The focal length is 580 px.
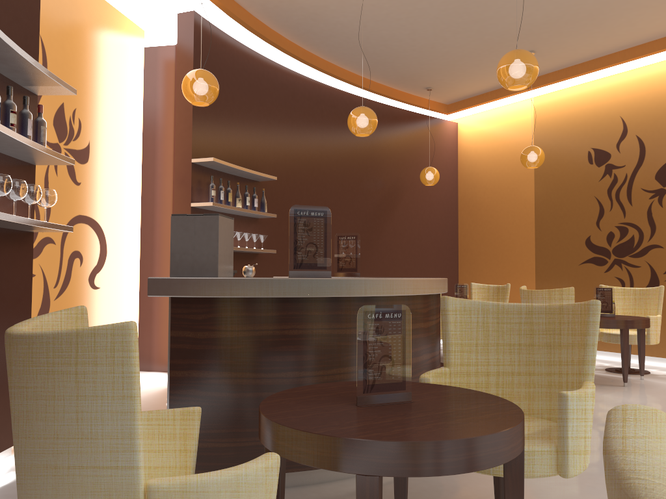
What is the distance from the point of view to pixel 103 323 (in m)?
5.59

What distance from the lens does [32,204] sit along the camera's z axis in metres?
3.59

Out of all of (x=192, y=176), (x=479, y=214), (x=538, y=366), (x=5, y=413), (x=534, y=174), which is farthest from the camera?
(x=479, y=214)

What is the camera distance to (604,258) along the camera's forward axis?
7895 millimetres

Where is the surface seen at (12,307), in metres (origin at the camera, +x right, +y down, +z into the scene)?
(-1.88, 0.34, 3.38)

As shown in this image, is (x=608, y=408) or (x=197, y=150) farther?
(x=197, y=150)

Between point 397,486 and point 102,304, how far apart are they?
4140 mm

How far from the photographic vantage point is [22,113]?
3248 mm

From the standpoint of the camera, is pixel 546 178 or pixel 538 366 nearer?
pixel 538 366

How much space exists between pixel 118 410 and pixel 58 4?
16.1ft

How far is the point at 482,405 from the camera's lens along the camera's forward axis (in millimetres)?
1938

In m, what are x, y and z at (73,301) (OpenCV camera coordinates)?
(-2.32, 0.47, 5.17)

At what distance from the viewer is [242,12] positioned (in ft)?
20.4

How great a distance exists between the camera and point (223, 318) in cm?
298

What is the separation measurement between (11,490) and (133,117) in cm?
415

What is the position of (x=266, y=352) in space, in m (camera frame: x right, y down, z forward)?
(-0.34, 0.54, 3.00)

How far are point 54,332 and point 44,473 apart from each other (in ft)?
1.03

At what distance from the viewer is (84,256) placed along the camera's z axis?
5.33 meters

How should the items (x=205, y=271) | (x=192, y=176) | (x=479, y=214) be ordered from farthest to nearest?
1. (x=479, y=214)
2. (x=192, y=176)
3. (x=205, y=271)

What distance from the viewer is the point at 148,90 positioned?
267 inches

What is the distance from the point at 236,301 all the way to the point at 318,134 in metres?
5.31

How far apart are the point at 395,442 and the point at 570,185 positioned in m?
7.69

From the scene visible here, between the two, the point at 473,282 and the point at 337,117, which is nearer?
the point at 337,117
